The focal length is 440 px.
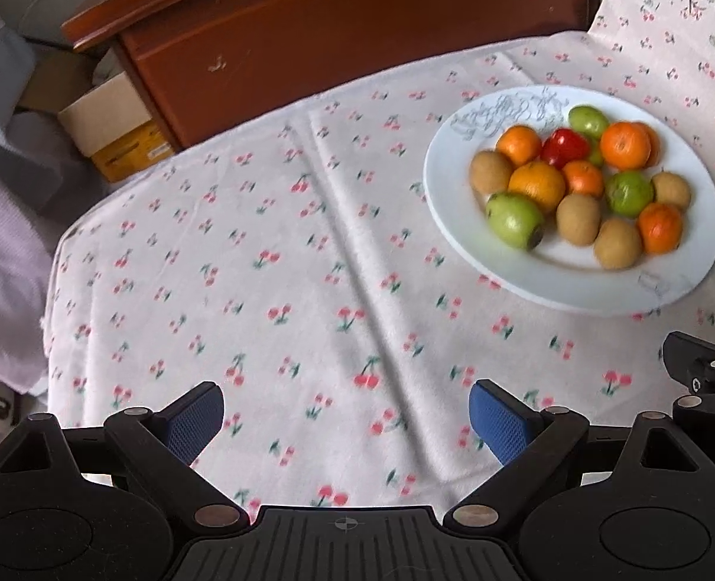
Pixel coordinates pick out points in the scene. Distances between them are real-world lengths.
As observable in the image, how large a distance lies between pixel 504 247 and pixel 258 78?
248 millimetres

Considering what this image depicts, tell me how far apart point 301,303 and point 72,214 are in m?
0.410

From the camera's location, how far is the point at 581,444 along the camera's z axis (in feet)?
0.276

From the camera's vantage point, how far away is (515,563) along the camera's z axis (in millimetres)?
49

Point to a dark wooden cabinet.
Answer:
(347, 20)

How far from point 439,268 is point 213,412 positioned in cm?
16.5

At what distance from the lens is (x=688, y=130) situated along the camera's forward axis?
27.1 centimetres

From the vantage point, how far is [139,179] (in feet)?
1.176

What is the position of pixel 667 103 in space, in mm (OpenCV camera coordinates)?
(273, -161, 290)

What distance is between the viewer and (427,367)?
0.731 feet

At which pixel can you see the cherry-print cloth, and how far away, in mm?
[288,257], 281 mm

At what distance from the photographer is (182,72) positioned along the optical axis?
0.308m

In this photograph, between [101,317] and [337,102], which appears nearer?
[101,317]

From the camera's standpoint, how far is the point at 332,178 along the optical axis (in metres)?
0.310

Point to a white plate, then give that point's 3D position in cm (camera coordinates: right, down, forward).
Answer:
(554, 281), at (10.5, -0.5, 21.8)

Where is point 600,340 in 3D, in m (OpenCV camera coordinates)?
(0.128, 0.027, 0.207)

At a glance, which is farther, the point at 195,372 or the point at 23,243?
the point at 23,243

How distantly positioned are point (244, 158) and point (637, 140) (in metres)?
0.295

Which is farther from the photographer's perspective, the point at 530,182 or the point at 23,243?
the point at 23,243

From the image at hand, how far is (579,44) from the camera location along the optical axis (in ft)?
1.120
